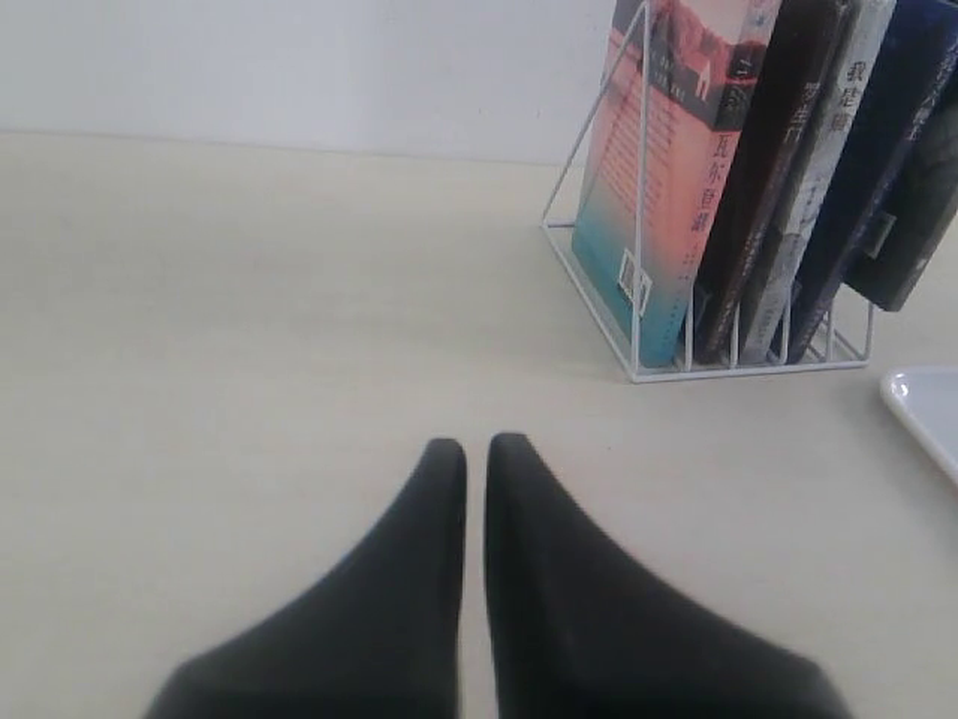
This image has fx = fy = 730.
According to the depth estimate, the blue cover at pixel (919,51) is 37.6 cm from the camera.
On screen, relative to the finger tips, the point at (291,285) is higher.
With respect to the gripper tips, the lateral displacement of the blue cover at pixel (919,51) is 22.2 cm right.
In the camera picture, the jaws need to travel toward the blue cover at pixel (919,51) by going up.
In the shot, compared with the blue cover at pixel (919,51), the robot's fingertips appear lower.
